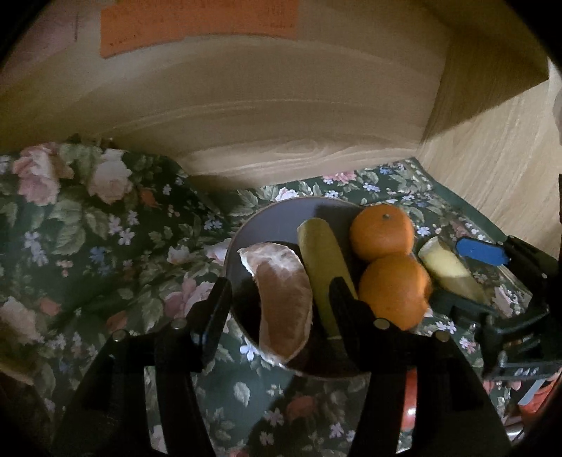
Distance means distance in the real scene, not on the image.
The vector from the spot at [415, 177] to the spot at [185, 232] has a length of 0.39 meters.
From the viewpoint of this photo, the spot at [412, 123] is 0.32 meters away.
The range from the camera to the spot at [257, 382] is 0.13 meters.
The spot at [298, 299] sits 0.15 meters from the camera.
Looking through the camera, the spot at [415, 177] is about 0.34 meters away.
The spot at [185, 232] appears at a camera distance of 0.21 meters.
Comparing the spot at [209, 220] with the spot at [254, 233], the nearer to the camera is the spot at [254, 233].
